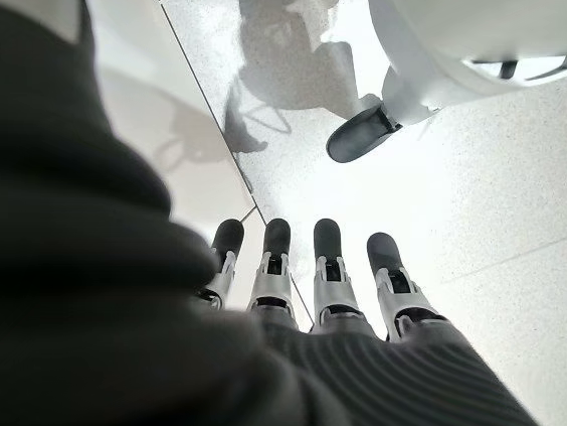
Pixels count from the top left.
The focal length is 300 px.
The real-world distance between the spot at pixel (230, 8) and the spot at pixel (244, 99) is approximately 14.9 cm.
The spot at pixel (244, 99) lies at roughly 56.1 cm from the camera.
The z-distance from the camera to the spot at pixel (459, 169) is 56.3 cm.
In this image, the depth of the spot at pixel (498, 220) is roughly 57.2 cm.
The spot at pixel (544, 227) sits 56.7 cm from the camera.
